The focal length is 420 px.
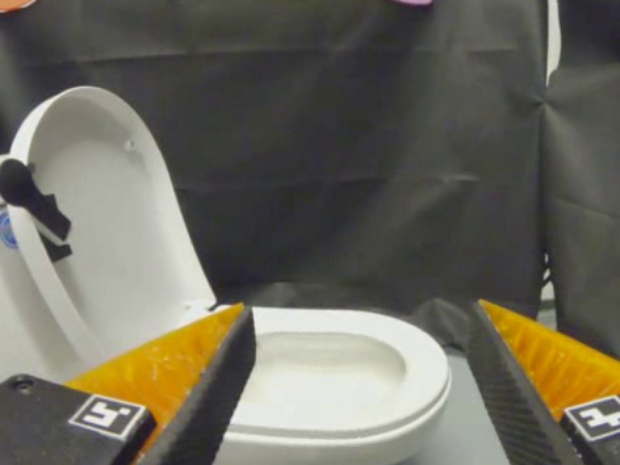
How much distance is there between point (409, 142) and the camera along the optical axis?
1111 mm

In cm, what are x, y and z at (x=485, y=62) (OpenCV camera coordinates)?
(45.1, -49.3, 94.0)

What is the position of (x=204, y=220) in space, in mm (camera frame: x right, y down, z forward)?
(-305, -32, 1201)

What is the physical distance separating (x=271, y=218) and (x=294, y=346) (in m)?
0.62

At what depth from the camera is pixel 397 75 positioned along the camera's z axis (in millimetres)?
1017

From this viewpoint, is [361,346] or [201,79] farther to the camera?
[201,79]

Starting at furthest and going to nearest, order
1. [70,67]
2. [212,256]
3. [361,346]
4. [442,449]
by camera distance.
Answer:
[212,256], [70,67], [442,449], [361,346]

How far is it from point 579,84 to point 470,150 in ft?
1.22

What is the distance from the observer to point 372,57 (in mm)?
989

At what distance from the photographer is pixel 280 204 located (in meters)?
1.19

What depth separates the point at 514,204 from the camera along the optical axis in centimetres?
106.7

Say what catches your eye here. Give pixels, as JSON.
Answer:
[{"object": "small white toy toilet", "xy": [318, 403]}]

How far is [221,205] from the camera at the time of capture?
1.18 m

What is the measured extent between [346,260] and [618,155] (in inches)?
32.68

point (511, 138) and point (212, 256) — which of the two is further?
point (212, 256)

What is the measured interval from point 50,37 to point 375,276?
1244 mm

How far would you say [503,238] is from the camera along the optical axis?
111.4 centimetres

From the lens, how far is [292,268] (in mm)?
1286
